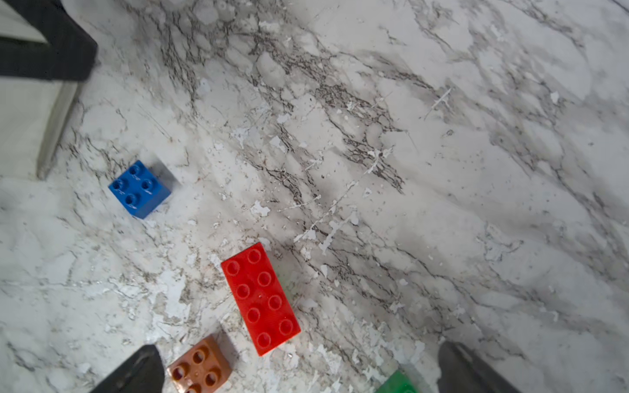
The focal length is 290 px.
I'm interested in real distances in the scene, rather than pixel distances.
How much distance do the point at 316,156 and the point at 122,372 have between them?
211mm

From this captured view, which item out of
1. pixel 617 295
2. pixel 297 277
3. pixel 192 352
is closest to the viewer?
pixel 192 352

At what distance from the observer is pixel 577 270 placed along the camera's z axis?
0.264 m

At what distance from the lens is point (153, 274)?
0.744 ft

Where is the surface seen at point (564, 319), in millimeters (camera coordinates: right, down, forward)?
(202, 93, 252)

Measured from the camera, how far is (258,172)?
0.841ft

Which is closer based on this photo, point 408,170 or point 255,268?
point 255,268

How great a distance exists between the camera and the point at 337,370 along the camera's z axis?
22.5 cm

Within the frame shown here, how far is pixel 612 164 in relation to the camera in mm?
295

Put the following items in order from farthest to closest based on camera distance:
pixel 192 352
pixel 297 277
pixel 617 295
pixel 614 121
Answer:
1. pixel 614 121
2. pixel 617 295
3. pixel 297 277
4. pixel 192 352

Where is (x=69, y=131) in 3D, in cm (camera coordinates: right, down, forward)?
(-22.2, -5.5, 24.9)

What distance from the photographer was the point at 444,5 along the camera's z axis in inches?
12.77

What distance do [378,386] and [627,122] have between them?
337 mm

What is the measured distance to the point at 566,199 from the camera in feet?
0.918

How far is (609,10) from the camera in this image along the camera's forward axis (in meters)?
0.345

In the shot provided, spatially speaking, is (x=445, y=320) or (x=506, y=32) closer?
(x=445, y=320)

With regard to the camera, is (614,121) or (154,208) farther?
(614,121)

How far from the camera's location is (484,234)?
0.263 m

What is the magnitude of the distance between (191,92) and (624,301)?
412 mm

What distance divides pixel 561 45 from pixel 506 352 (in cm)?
29.5

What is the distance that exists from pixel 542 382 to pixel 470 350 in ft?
0.187

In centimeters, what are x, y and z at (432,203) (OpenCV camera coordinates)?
(10.2, 0.6, 26.5)

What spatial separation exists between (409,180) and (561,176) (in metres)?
0.142
